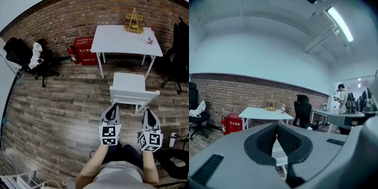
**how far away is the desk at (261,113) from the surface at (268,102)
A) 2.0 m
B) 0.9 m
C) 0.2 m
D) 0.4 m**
D

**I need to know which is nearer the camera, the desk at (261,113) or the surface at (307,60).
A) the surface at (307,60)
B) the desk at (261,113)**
B

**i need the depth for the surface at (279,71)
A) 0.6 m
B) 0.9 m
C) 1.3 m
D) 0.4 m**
C

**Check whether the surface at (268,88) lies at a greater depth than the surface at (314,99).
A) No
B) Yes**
A

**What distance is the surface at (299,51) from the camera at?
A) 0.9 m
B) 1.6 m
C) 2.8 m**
B

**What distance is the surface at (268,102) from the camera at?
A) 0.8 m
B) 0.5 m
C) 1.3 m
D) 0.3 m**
C

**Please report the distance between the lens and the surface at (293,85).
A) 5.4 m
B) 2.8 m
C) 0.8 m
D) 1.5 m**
D

